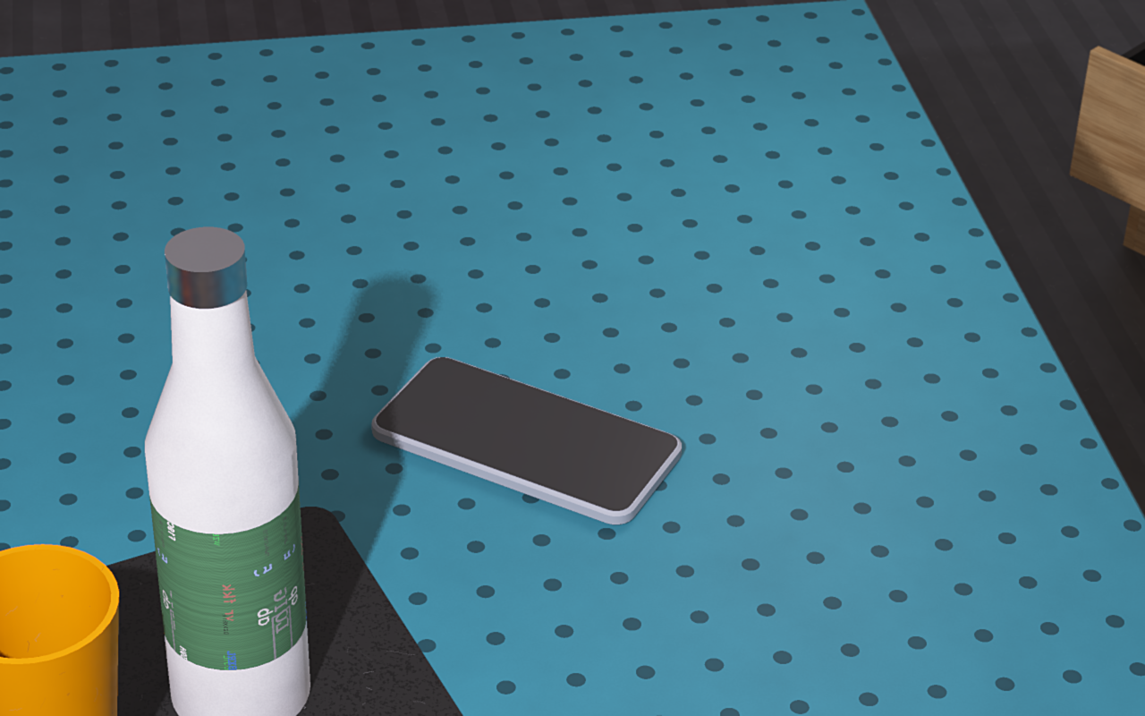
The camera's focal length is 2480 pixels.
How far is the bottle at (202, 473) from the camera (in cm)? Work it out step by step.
Actual span ~ 5.9 cm
Edge pixels: (147, 477), (297, 468)
Span in the image = sqrt((297 - 147)**2 + (477 - 468)**2) = 150 px
Distance from the camera = focal length * actual span / span in the image = 2480 * 5.9 / 150 = 97.5 cm
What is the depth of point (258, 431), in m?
0.97
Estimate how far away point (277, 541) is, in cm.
99.9
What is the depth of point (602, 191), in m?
1.39
